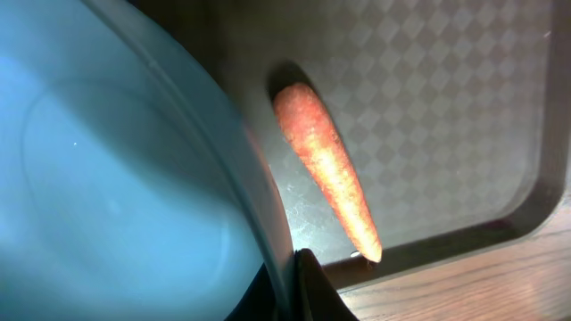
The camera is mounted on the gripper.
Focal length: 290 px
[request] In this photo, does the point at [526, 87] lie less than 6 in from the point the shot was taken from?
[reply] No.
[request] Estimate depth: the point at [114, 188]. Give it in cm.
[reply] 13.3
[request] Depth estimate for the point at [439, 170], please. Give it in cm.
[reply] 21.0
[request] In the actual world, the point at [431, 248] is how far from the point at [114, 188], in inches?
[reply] 8.5
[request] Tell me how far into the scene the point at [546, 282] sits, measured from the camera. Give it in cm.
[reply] 26.2
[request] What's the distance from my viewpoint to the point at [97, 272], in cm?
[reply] 14.7
